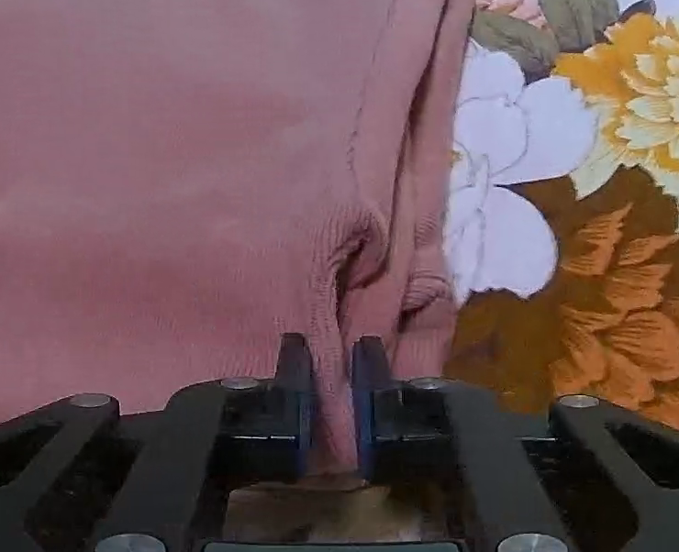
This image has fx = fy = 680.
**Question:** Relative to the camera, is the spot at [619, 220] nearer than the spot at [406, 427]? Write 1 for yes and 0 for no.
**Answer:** 0

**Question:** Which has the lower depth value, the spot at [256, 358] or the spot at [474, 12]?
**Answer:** The spot at [256, 358].

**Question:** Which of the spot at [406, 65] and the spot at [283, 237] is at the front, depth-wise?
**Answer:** The spot at [283, 237].

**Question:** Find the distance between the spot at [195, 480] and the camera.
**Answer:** 7.3cm.

